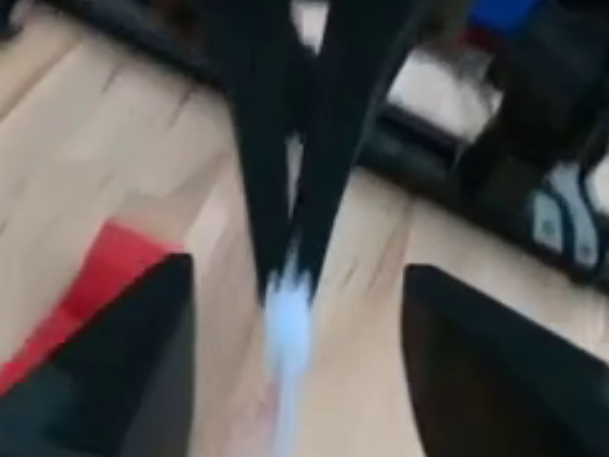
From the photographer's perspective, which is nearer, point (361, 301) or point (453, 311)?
point (453, 311)

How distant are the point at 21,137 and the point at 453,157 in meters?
0.309

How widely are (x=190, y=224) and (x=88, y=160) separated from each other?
7.3 cm

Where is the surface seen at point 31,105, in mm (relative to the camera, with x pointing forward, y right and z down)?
(483, -171, -77)

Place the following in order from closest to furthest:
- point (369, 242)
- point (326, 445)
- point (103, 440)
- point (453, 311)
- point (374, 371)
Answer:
point (103, 440), point (453, 311), point (326, 445), point (374, 371), point (369, 242)

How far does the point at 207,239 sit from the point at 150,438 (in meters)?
0.403

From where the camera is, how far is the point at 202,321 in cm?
43.6

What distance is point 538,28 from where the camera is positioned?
495mm

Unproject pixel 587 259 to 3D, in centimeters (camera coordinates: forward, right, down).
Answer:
(57.4, 19.2, 2.0)

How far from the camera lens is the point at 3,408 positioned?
0.212 feet

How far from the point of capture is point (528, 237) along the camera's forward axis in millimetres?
579

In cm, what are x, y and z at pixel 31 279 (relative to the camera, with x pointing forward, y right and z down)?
(40.7, -14.2, 2.6)

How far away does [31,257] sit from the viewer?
16.32 inches

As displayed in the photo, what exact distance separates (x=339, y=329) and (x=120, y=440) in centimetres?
41.3

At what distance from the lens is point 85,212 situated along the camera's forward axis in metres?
0.449

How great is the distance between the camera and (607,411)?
2.78 inches

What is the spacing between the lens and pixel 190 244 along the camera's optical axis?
0.467 meters

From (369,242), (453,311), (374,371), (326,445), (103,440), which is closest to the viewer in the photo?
(103,440)

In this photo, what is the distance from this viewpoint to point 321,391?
439 mm

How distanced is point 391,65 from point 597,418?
0.103 meters

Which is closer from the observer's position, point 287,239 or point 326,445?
point 287,239

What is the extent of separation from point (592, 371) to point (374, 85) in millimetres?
90

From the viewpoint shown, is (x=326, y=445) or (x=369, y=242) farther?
(x=369, y=242)
